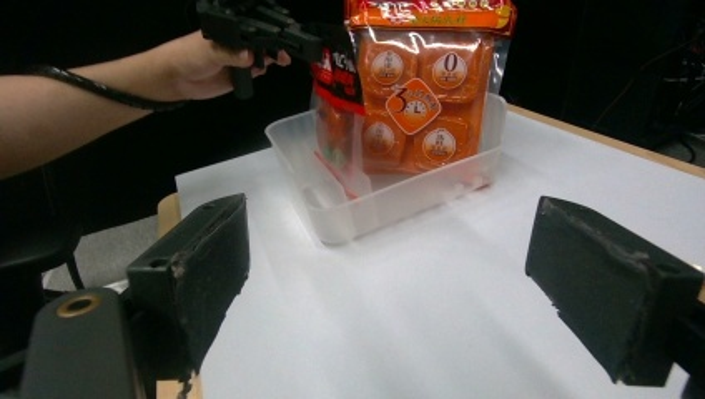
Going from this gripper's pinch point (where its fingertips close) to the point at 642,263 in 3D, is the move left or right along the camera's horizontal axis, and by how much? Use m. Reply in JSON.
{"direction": "right", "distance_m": 0.042}

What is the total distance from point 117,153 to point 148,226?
1.498 ft

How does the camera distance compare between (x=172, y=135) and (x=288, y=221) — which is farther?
(x=172, y=135)

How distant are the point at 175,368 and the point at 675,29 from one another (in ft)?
5.290

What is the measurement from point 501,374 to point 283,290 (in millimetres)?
184

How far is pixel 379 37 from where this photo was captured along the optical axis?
402 mm

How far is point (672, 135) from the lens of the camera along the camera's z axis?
4.884ft

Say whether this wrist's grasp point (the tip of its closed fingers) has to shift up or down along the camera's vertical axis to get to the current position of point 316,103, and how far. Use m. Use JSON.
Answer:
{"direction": "up", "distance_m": 0.107}

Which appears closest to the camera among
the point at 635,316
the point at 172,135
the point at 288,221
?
the point at 635,316

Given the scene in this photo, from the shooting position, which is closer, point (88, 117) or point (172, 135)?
point (88, 117)

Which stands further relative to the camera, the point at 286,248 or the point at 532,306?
the point at 286,248

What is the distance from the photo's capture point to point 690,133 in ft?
5.062

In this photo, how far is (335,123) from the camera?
34.0 centimetres

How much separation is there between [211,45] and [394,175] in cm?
24.3

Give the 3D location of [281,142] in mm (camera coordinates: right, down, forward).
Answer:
(-80, -67, 417)

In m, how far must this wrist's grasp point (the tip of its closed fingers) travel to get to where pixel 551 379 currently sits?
0.193

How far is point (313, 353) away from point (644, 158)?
16.44 inches

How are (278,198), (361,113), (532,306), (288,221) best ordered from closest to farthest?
(532,306) → (361,113) → (288,221) → (278,198)

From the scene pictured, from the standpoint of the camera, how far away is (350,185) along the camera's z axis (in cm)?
35.5

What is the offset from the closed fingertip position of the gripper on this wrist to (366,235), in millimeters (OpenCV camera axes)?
(7, 27, 253)

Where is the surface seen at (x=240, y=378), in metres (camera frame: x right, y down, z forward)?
(-0.079, 0.127, 0.256)

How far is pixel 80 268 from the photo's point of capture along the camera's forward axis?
1.407 m

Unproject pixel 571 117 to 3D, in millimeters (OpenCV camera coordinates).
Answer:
(899, -339, 1464)

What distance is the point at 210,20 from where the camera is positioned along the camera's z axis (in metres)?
0.341

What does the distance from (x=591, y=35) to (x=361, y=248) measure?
1.448m

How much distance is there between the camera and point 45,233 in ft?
1.286

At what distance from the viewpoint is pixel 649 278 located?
0.199 feet
